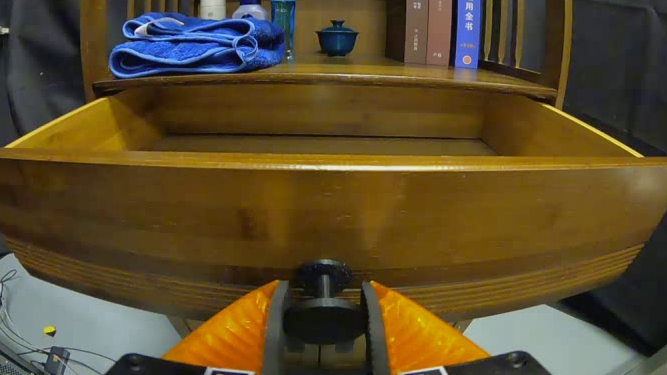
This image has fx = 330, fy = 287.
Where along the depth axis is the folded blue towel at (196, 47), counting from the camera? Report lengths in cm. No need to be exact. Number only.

28

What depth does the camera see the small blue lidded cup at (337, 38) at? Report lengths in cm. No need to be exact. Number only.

47

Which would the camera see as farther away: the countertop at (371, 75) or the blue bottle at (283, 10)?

blue bottle

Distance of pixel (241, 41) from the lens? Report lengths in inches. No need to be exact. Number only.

11

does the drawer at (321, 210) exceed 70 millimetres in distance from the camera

yep

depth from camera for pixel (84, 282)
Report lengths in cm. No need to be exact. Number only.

16

